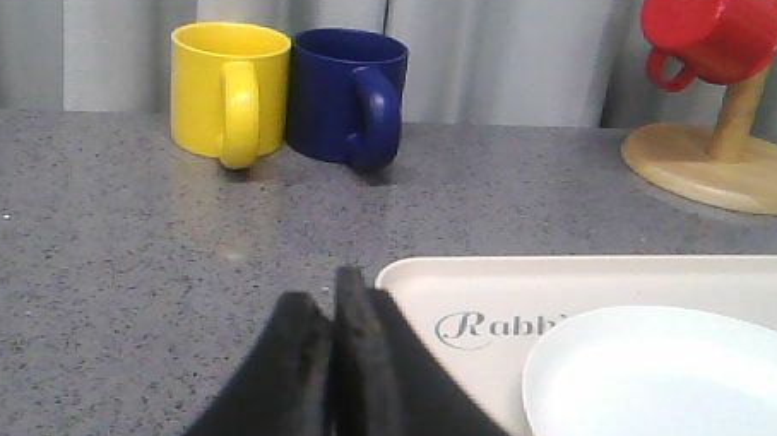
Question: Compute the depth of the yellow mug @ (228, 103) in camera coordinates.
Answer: 56.0 centimeters.

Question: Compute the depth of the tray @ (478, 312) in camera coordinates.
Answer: 45.7 centimeters.

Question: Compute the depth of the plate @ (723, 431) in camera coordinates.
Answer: 38.5 centimeters.

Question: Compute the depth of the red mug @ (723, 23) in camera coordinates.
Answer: 55.4 centimeters.

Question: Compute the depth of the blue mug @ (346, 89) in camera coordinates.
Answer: 59.4 centimeters.

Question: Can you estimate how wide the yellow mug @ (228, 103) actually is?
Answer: 8.3 centimeters.

